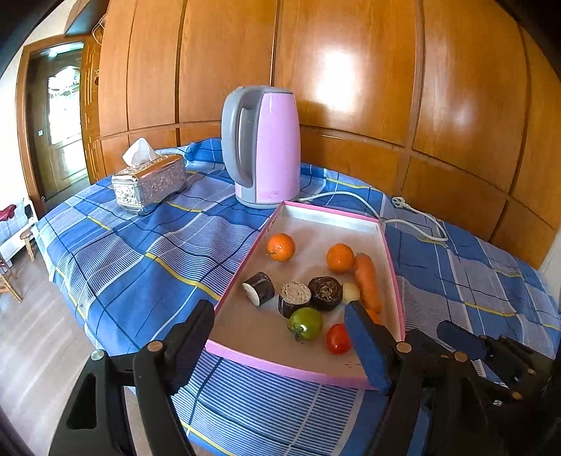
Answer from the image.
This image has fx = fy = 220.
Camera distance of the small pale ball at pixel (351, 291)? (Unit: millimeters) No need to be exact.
229 mm
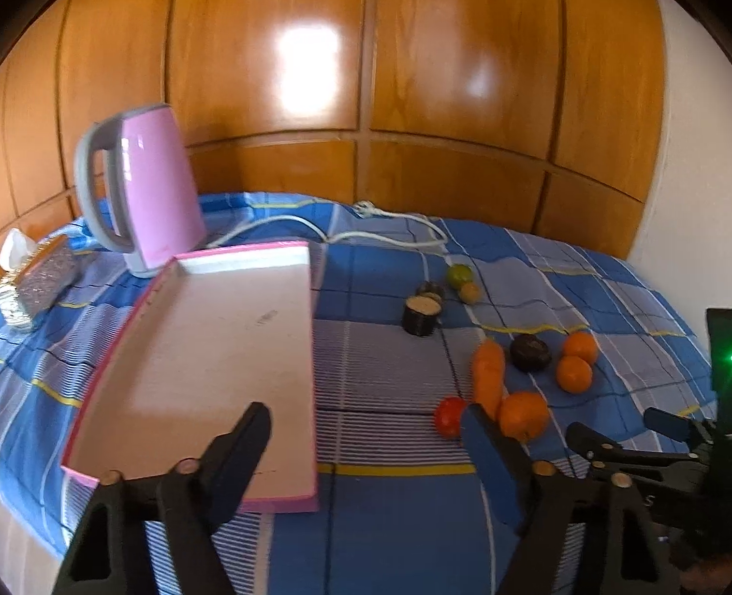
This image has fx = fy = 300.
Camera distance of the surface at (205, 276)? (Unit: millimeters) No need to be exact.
331 mm
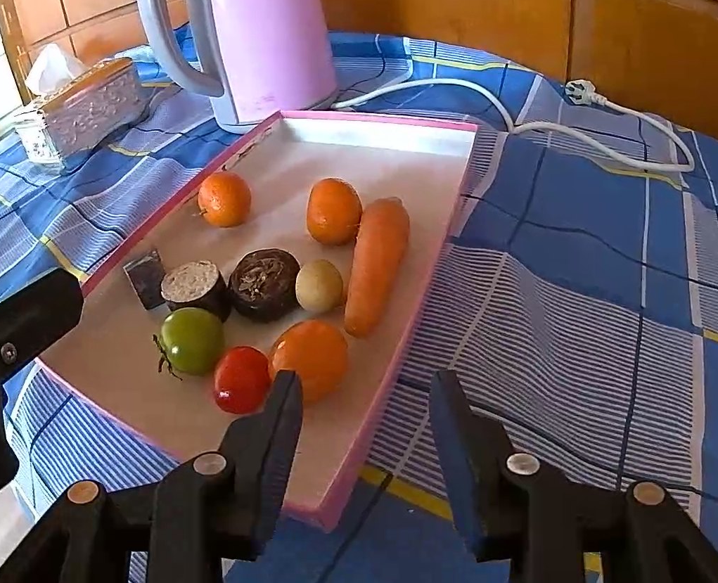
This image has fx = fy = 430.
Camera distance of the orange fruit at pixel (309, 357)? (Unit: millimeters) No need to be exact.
175 mm
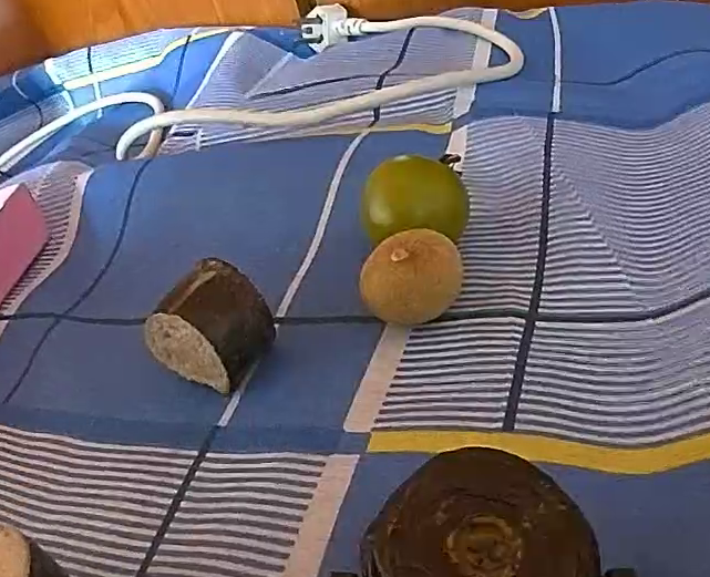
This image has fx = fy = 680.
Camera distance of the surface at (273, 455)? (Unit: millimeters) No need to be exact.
159 mm
